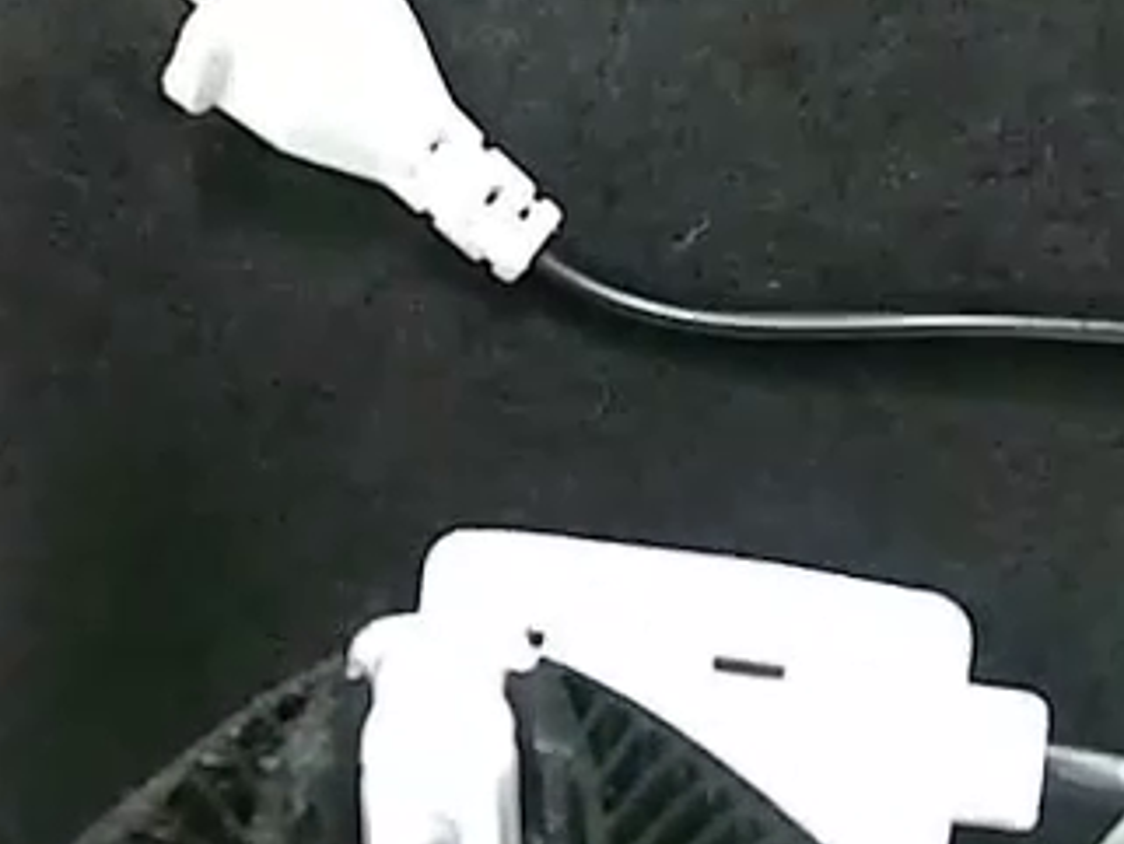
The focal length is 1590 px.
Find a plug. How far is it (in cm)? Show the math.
Position in the image: (306, 43)
Edges: (245, 124), (412, 8)
Apparent size = √((412 − 245)² + (124 − 8)²) = 203 px
Physical size ≈ 2.0 cm
Distance = focal length × physical size / apparent size = 1590 × 2.0 / 203 = 15.7 cm
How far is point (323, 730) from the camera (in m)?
0.124
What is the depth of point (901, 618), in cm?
13.8
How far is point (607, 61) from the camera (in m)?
0.163
